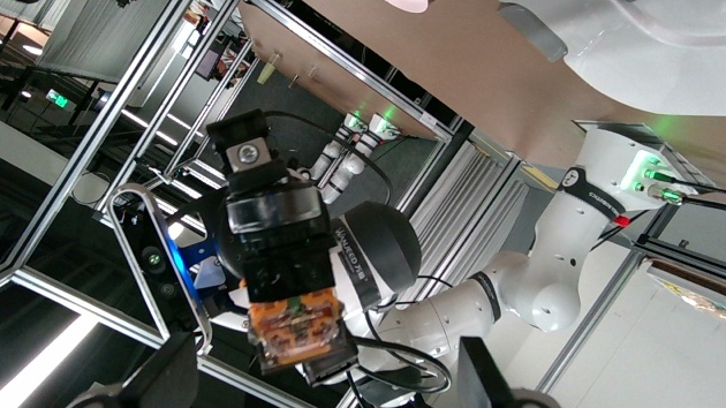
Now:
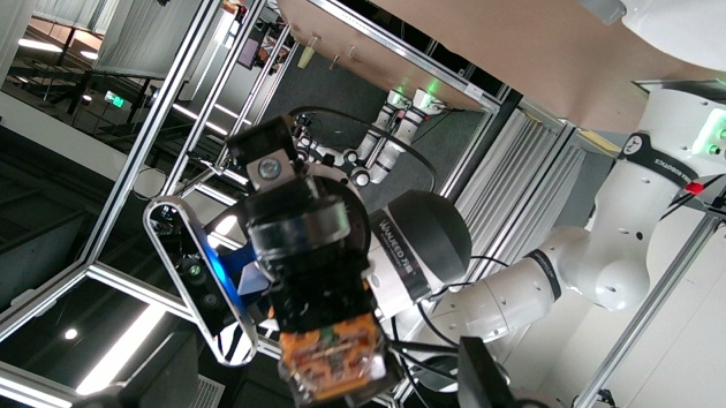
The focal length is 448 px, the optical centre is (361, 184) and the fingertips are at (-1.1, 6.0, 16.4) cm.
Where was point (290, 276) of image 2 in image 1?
[264, 249]
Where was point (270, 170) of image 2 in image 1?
[248, 155]
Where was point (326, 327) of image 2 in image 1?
[294, 297]
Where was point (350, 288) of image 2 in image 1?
[319, 263]
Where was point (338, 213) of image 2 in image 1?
[311, 195]
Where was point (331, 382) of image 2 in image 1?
[295, 349]
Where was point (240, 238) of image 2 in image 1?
[192, 239]
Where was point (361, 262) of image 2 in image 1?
[329, 240]
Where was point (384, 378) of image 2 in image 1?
[346, 348]
